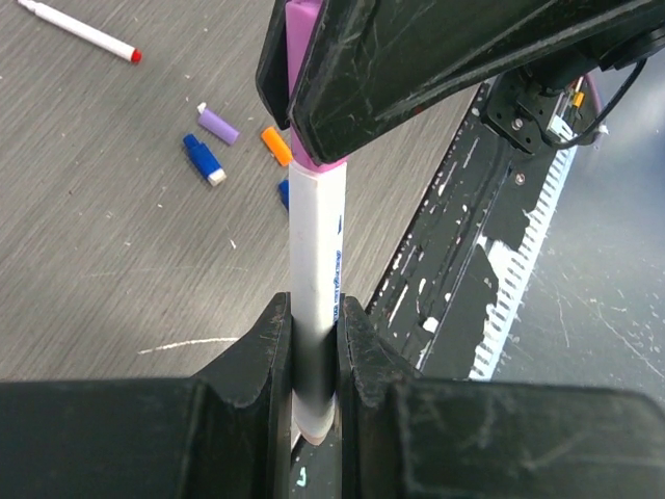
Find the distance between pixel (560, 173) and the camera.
46.9 cm

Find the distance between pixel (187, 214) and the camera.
31.8 cm

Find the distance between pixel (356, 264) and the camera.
36.3 cm

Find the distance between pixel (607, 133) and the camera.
50.9 cm

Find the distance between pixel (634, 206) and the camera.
50.4 cm

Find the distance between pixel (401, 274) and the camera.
37.7 cm

